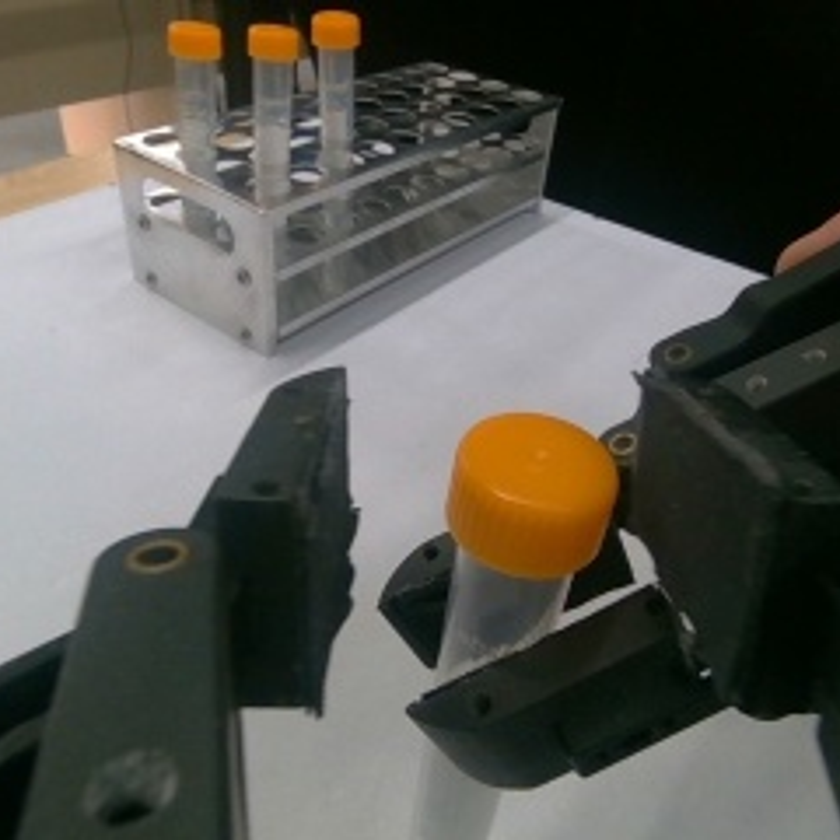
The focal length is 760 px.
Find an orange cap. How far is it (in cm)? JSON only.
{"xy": [533, 495], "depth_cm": 9.4}
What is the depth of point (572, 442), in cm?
10.3
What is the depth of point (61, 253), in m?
0.408
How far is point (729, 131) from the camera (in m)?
0.936
